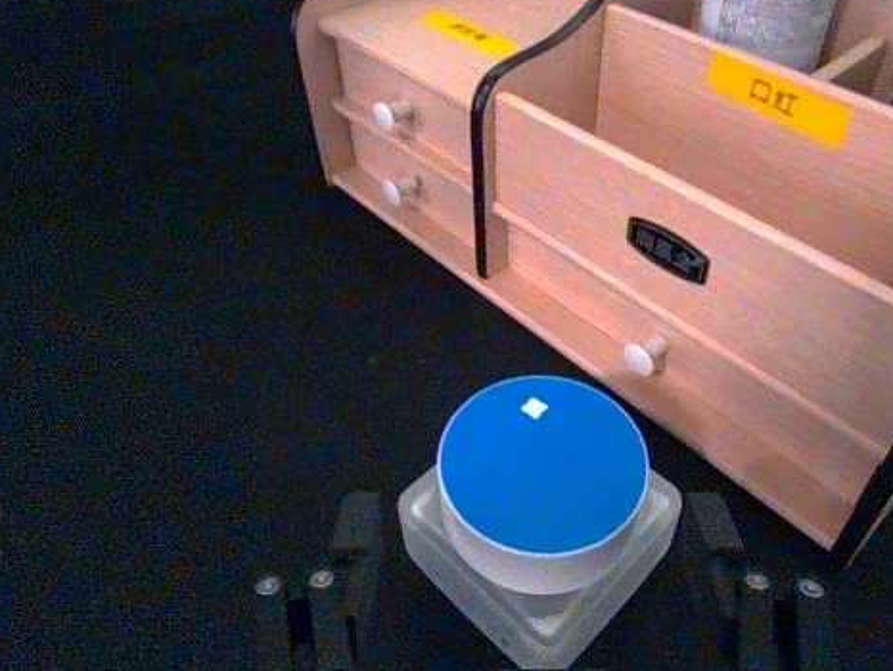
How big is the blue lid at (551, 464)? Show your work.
Real span ≈ 5.2 cm
Opposite edges: (439, 464), (646, 464)
Span in the image = 646 - 439 = 207 px
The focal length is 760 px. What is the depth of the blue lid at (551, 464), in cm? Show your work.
Distance = focal length * real span / span in the image = 760 * 5.2 / 207 = 19.1 cm
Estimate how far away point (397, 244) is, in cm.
34.0
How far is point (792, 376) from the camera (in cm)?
21.7
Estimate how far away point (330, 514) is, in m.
0.242
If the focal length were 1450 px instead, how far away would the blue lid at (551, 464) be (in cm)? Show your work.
Distance = focal length * real span / span in the image = 1450 * 5.2 / 207 = 36.4 cm
